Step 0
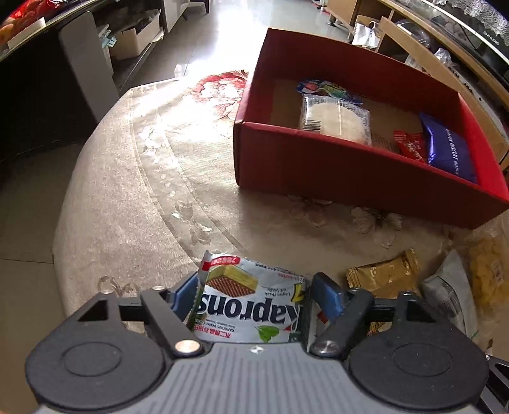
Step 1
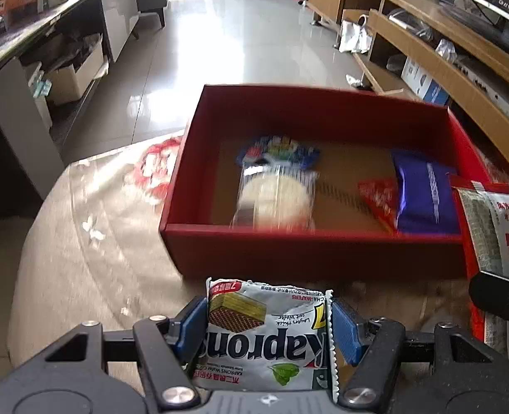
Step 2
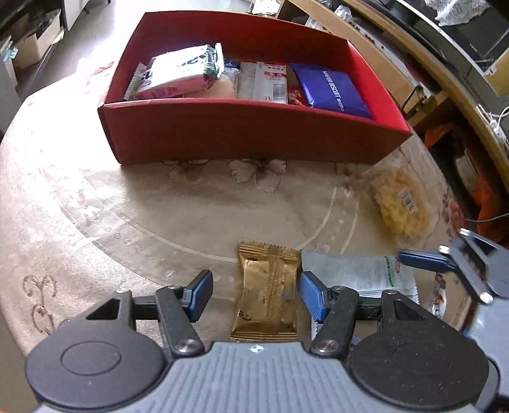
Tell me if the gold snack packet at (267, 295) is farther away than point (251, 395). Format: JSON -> {"result": true}
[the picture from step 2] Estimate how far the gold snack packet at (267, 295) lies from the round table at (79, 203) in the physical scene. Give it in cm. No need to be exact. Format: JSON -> {"result_cm": 16}
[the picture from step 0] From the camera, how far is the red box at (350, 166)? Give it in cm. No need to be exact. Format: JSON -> {"result_cm": 14}
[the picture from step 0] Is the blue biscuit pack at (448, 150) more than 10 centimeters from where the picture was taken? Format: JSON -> {"result": true}
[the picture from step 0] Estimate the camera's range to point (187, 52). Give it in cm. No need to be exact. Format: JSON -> {"result_cm": 77}
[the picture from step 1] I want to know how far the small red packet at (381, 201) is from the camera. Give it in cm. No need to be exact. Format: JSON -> {"result_cm": 26}
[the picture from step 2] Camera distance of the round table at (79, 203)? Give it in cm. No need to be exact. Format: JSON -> {"result_cm": 15}
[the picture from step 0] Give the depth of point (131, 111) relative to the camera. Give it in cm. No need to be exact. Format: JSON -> {"result_cm": 22}
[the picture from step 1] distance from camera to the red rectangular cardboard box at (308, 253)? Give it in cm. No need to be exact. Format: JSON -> {"result_cm": 20}
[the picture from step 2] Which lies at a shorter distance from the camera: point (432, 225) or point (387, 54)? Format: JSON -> {"result": "point (432, 225)"}
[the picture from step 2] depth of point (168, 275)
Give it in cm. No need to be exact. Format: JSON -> {"result_cm": 16}
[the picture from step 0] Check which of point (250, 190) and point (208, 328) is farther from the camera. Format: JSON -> {"result": "point (250, 190)"}
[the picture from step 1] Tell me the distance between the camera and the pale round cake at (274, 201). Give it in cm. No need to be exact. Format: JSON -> {"result_cm": 23}
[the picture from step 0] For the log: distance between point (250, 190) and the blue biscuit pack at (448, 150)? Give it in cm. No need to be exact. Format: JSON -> {"result_cm": 22}
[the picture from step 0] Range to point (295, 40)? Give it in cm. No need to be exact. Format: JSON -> {"result_cm": 20}
